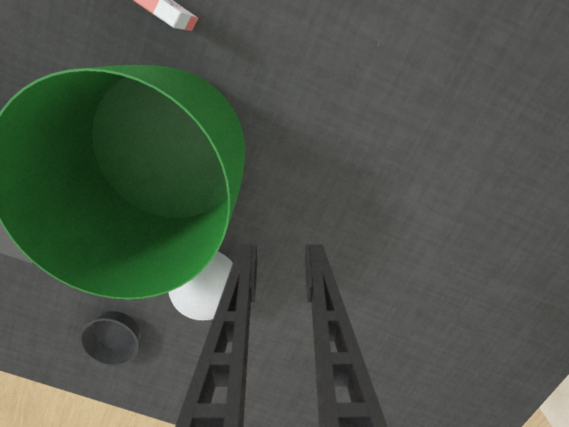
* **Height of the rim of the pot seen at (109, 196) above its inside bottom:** 11.0cm
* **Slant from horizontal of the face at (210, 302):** 21 deg
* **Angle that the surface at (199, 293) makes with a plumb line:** 70 deg
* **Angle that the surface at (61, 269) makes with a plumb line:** 0 deg
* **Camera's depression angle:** 68 deg
